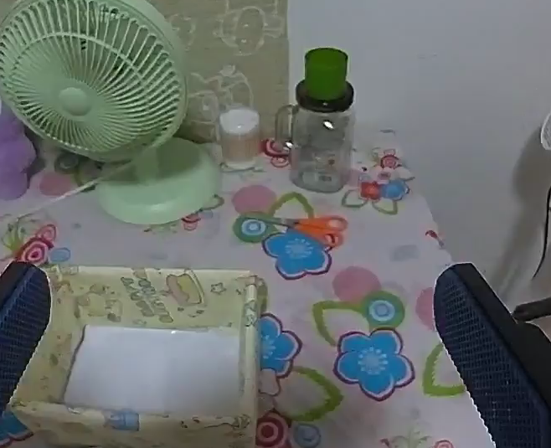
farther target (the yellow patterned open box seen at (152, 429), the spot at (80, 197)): the spot at (80, 197)
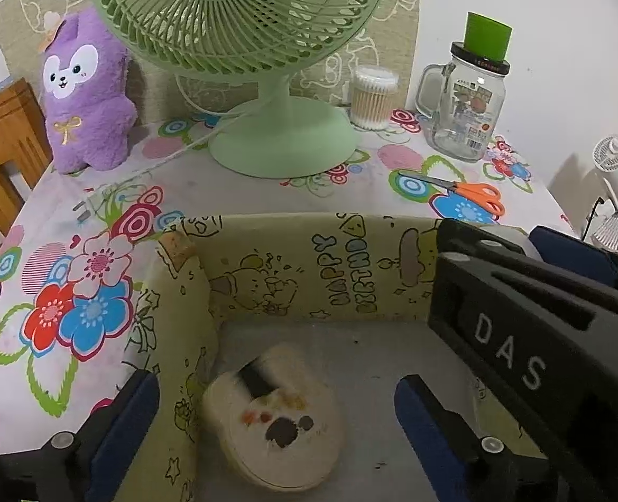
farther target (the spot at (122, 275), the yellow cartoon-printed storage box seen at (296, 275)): the spot at (122, 275)
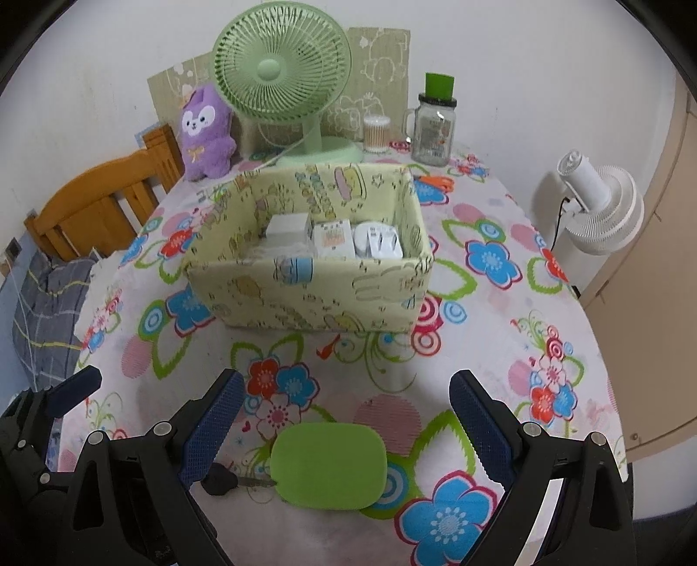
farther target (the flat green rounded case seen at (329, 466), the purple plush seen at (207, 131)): the purple plush
